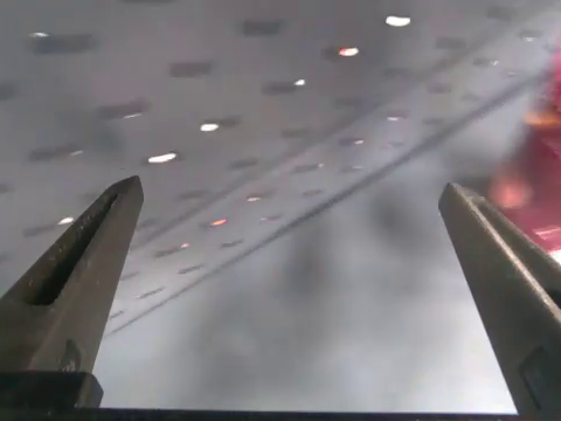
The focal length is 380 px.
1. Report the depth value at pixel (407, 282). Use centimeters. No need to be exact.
Close to 19 cm.
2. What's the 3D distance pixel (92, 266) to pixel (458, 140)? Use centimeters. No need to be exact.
Straight line: 21 cm.
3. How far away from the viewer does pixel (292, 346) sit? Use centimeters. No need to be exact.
The depth is 19 cm.
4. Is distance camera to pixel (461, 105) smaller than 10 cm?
no
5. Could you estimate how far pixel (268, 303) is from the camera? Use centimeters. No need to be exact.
Roughly 20 cm from the viewpoint.
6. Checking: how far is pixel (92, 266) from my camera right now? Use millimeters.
Its depth is about 89 mm.
